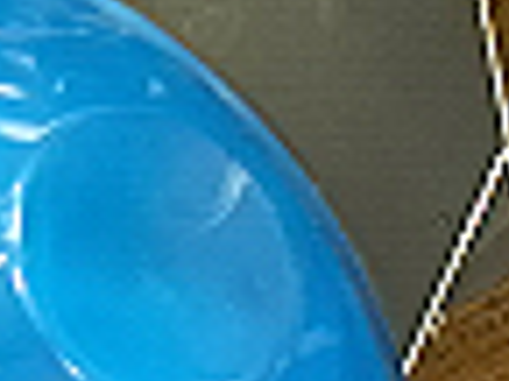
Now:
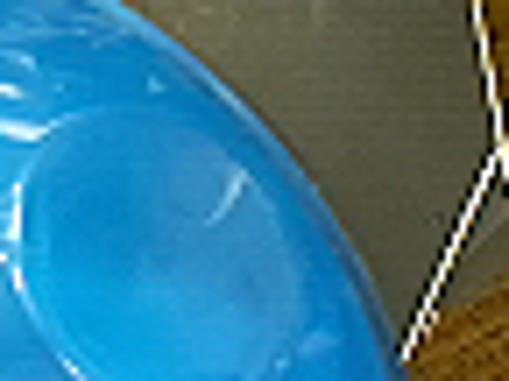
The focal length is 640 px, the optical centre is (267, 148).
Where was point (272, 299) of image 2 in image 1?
moved
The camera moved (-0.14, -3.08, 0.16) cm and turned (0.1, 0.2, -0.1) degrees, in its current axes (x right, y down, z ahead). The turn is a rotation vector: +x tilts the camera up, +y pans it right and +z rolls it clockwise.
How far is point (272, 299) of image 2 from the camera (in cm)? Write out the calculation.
Same point in image 1: it moved, so can't triangulate
Estimated depth ≈ 15.3 cm
